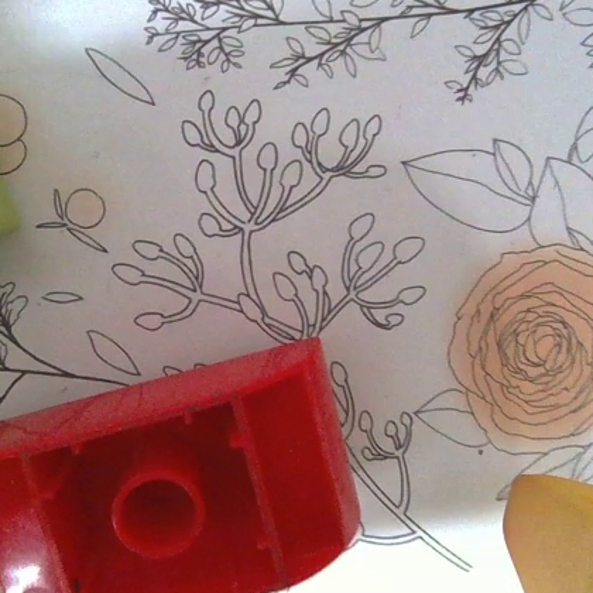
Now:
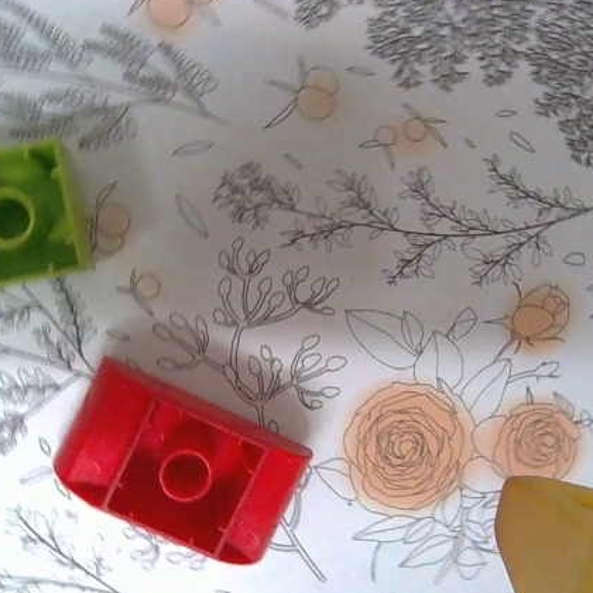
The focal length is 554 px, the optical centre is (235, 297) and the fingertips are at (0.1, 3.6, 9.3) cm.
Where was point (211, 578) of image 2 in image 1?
out of view
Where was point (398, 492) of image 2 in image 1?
[548, 415]
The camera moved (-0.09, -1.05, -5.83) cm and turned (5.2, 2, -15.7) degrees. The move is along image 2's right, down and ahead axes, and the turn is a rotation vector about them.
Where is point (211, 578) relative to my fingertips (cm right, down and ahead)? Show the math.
In image 1: out of view, so can't triangulate
Estimated depth ≈ 15.9 cm
Right of the camera = (x - centre x) * depth / focal length = (211 - 235) * 15.9 / 554 = -0.7 cm
Down from the camera = (y - centre y) * depth / focal length = (578 - 297) * 15.9 / 554 = 8.1 cm
From the fingertips = (right, down, depth) - fingertips = (-0.7, 8.1, 15.9) - (0.1, 3.6, 9.3) = (-0.8, 4.5, 6.6) cm
Would closing now pinch that exact spot? no
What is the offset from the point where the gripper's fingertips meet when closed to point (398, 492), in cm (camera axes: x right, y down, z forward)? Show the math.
In image 1: (548, 415)
Lens distortion: small
Corrected for the turn = (548, 415) rotated by (-5.2, -2, 15.7) degrees = (482, 545)
Shift in x = 482 - 398 = 84 px
Pixels from centre = 482 - 235 = 247 px
Depth = (focal length * move right - pixels from centre * move ahead) / shift = (554 * (-0.09) - 247 * (-5.83)) / 84 = (-49.86 - (-1440.01)) / 84 = 1390.15 / 84 = 16.5 cm
Right of the camera = (x - centre x) * depth / focal length = (398 - 235) * 16.5 / 554 = 4.9 cm
Down from the camera = (y - centre y) * depth / focal length = (492 - 297) * 16.5 / 554 = 5.8 cm
From the fingertips = (right, down, depth) - fingertips = (4.9, 5.8, 16.5) - (0.1, 3.6, 9.3) = (4.8, 2.2, 7.2) cm
Would closing now pinch that exact spot? no
